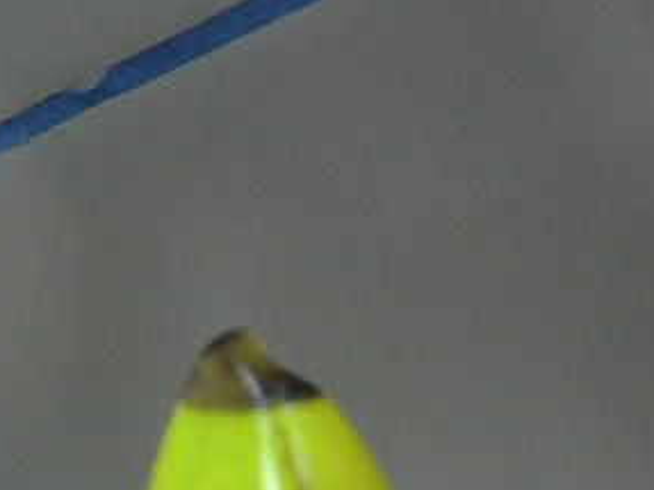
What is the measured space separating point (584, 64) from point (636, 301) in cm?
7.2

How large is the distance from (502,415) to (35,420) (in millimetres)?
164

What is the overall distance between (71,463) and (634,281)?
0.201 m

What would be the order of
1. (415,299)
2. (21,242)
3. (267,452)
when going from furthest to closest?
(21,242) > (415,299) > (267,452)

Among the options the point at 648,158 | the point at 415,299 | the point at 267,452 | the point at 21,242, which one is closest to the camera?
the point at 267,452

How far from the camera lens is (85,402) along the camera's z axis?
0.370 m

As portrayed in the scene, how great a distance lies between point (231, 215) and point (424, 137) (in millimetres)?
68

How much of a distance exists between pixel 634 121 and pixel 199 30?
0.134m

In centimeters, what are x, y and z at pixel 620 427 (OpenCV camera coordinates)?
(8.8, 5.5, 33.6)

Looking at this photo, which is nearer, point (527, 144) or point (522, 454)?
point (527, 144)

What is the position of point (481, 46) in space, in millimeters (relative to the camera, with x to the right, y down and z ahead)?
(46, -59, 319)

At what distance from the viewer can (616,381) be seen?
0.333 metres

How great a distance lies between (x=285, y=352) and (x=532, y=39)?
4.94 inches

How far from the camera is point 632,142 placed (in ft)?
1.041

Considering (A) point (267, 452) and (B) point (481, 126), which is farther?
(B) point (481, 126)

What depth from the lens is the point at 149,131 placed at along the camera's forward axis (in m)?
0.345

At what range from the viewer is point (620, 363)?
332mm

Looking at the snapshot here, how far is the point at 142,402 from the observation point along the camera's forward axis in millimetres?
366

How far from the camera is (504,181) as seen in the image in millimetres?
326

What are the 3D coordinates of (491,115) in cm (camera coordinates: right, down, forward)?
(4.9, -3.9, 32.3)

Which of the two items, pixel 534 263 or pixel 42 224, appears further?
pixel 42 224

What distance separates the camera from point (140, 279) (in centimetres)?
35.6

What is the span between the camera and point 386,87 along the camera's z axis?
0.327 m
